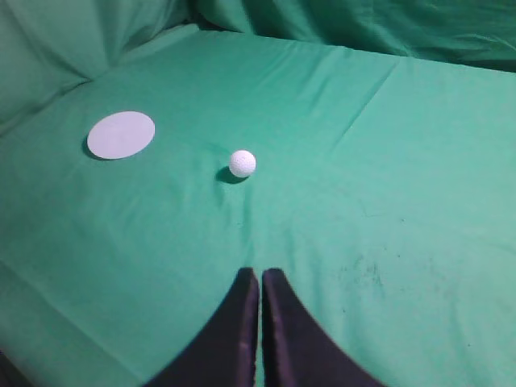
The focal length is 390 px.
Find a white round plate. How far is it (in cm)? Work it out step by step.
Location: (121, 135)
Endpoints: (88, 146), (154, 124)
Apparent size = sqrt((154 - 88)^2 + (146 - 124)^2) = 70 px
Physical size: about 12.0 cm
Distance from the camera = focal length * physical size / apparent size = 390 * 12.0 / 70 = 66.9 cm
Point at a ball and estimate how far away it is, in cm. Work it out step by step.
Location: (243, 161)
Endpoints: (242, 150), (242, 177)
Apparent size = 177 - 150 = 27 px
Physical size: about 4.0 cm
Distance from the camera = focal length * physical size / apparent size = 390 * 4.0 / 27 = 57.8 cm
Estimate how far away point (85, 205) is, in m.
0.601
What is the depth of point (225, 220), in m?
0.533
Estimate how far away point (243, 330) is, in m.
0.080
